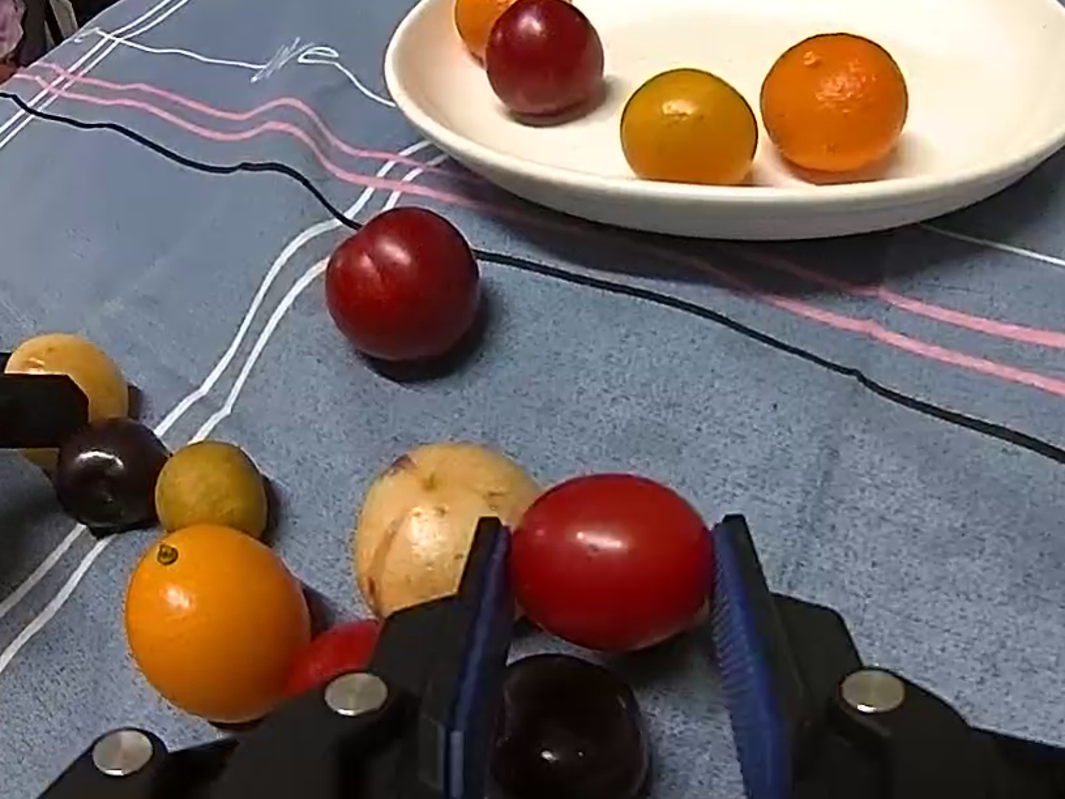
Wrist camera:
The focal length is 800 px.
[request] Please work out how wide the small red tomato seen at column 610, row 555 is.
[reply] 30 millimeters
[request] Give an estimate of the distance between the yellowish fruit seen at column 210, row 478 and the small red tomato seen at column 610, row 555.
[reply] 98 millimeters
[request] Which one is more in the foreground, the orange seen at column 218, row 619 or the yellowish fruit seen at column 210, row 478?
[reply] The orange
